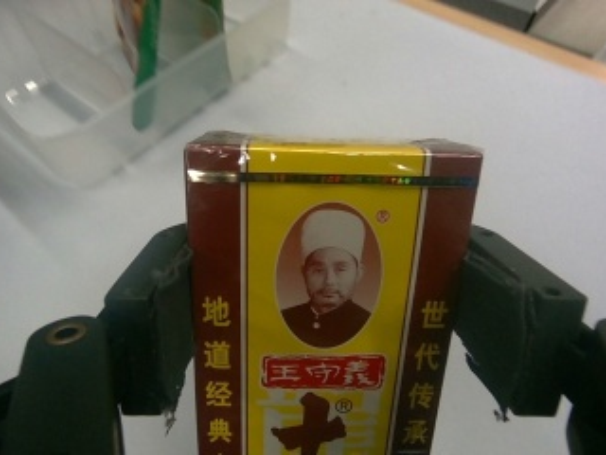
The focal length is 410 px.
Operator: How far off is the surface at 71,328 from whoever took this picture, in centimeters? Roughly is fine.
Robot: Approx. 6 cm.
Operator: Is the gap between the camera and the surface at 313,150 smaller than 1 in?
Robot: No.
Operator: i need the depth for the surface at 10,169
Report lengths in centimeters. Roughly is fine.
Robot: Approx. 27 cm.
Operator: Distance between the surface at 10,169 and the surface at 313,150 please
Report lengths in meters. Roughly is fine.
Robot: Approx. 0.28 m.
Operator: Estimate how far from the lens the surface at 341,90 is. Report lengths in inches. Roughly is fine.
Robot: Approx. 13 in.
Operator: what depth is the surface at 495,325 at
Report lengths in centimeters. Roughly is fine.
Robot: Approx. 8 cm.
